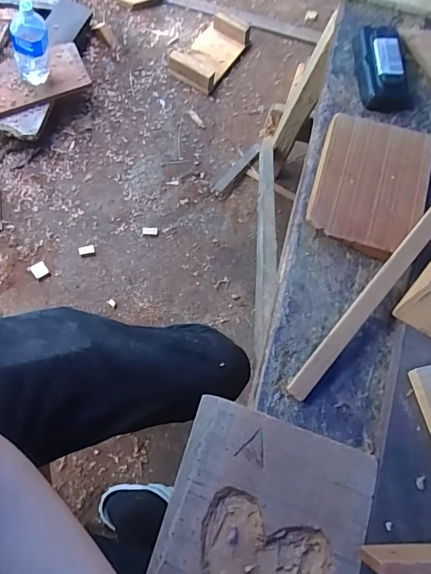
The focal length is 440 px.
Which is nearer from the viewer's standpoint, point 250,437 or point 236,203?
point 250,437

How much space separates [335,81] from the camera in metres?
0.528

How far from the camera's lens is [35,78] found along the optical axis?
3.696ft

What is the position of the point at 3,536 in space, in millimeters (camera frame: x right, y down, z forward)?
(-134, 157, 265)

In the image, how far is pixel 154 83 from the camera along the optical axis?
4.291 ft

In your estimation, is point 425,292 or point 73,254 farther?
point 73,254

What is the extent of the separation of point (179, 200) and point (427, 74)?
75.2 centimetres

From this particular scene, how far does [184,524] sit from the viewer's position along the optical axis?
1.153 ft

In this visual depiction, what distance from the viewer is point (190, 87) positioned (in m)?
1.324

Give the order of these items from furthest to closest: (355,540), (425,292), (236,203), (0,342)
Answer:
(236,203) → (0,342) → (425,292) → (355,540)

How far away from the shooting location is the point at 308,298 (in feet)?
1.446

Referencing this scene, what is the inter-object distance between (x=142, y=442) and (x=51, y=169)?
2.538ft

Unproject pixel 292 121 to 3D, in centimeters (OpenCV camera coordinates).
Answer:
(17.3, -38.3, 102.8)

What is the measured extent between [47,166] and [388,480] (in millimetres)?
1131

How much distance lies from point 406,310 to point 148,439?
0.745m

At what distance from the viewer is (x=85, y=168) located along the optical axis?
1202 mm

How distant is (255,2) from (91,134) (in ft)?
2.417

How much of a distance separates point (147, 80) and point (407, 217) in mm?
1099

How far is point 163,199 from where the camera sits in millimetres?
1205

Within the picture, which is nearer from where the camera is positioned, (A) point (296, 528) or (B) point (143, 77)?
(A) point (296, 528)

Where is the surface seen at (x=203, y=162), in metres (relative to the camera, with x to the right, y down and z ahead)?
(-0.039, -0.361, 1.258)

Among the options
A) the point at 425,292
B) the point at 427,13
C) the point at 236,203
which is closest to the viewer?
the point at 425,292

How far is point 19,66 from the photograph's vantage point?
1.097m
